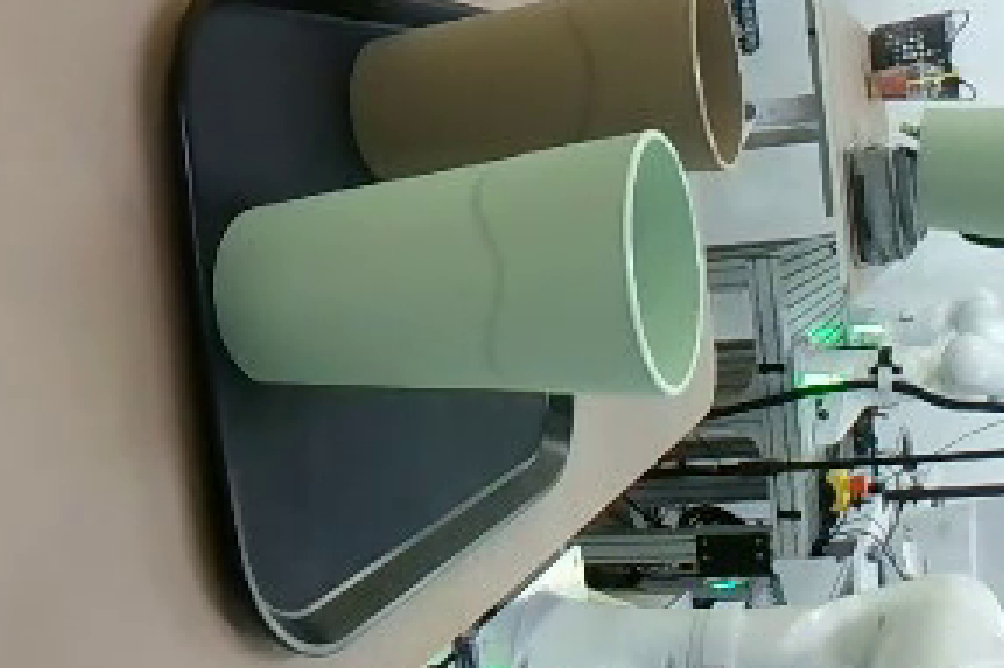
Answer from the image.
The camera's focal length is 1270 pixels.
If you guide a person facing the camera toward the tray at (348, 491) by clock directions, with 12 straight ahead, is it closer to 9 o'clock or 3 o'clock? 3 o'clock
If the left and right halves of the photo were swapped, would the part of the tray at (348, 491) end up in the left half? No
